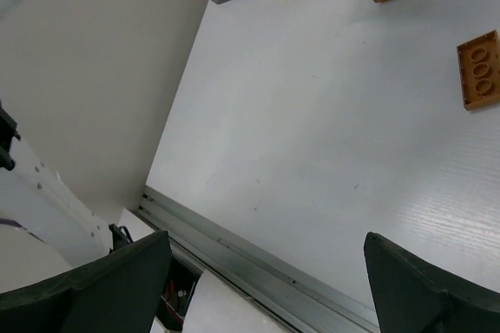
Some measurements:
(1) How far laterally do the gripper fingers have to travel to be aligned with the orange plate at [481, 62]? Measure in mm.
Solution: 177 millimetres right
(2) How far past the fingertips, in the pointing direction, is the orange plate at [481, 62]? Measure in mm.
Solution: 193 millimetres
